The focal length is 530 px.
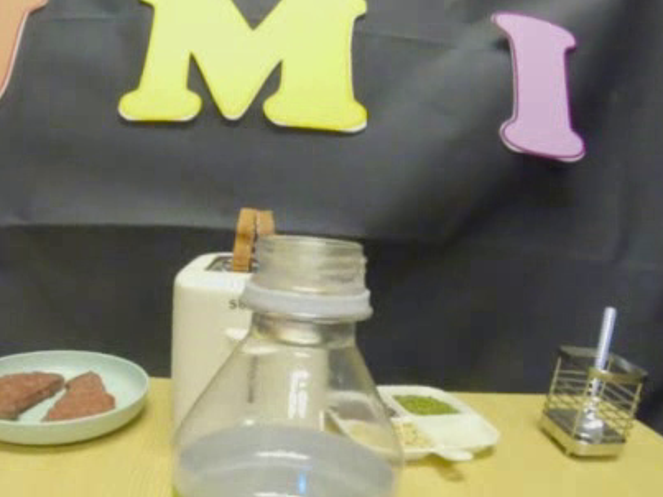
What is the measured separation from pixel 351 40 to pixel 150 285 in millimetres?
502

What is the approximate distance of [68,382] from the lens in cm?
50.8

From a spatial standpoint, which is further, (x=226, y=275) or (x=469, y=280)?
(x=469, y=280)

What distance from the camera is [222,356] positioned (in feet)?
1.167

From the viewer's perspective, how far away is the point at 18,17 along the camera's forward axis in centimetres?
62.6

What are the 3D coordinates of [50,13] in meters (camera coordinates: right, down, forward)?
(-0.392, -0.437, 0.639)

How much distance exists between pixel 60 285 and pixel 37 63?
38.0 centimetres

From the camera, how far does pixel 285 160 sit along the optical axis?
717 millimetres

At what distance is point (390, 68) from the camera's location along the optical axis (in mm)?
752

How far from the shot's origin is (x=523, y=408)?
602mm

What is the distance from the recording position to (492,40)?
2.565 feet

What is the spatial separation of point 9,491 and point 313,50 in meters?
0.722

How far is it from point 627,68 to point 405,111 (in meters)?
0.488

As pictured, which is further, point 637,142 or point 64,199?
point 637,142

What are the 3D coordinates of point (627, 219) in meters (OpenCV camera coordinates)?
(0.519, -0.088, 0.830)

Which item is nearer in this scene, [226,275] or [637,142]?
[226,275]

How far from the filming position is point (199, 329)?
0.363 meters

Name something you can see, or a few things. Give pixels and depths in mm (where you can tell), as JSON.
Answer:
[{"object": "white appliance", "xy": [211, 326], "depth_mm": 361}, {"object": "wire holder", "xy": [593, 399]}, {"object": "small white dish", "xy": [438, 422], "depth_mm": 491}, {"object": "uncapped clear bottle", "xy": [282, 484]}]
